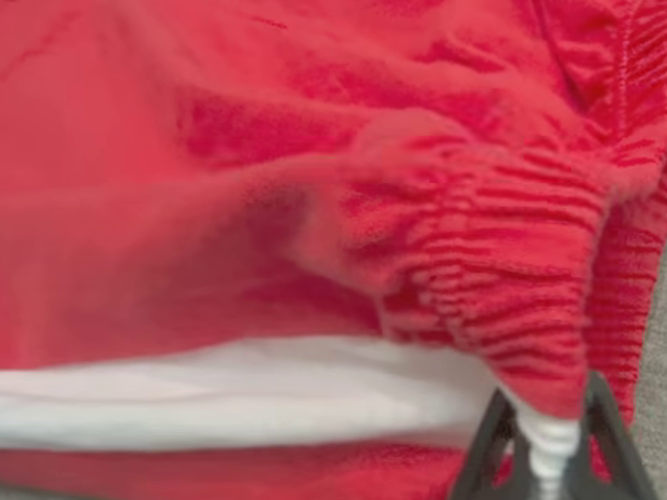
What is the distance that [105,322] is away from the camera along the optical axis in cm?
14.8

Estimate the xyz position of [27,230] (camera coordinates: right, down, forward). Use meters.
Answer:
(-0.057, -0.003, 0.160)

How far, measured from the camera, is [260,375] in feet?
0.422

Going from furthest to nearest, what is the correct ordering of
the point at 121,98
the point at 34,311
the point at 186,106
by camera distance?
the point at 121,98 > the point at 186,106 > the point at 34,311

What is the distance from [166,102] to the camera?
19.6 cm

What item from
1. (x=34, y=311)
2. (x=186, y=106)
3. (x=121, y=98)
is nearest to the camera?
(x=34, y=311)

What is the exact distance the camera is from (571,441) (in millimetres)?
77

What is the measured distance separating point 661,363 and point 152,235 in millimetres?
92

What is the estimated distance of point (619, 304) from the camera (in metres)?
0.125

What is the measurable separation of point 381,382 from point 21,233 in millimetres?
84

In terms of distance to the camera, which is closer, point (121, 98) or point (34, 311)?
point (34, 311)

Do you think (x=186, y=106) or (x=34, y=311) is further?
(x=186, y=106)

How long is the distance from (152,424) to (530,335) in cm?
7.7

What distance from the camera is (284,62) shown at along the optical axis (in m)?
0.191

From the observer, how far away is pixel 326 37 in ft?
0.623

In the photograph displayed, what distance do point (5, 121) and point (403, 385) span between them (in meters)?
0.156

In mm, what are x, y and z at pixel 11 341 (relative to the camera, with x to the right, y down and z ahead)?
(-63, 19, 164)

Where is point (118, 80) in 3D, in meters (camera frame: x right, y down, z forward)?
(-0.055, -0.044, 0.220)

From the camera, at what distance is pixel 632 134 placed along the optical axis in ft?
0.447

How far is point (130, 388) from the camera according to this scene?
0.144 meters

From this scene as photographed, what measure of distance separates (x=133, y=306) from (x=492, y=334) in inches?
3.07
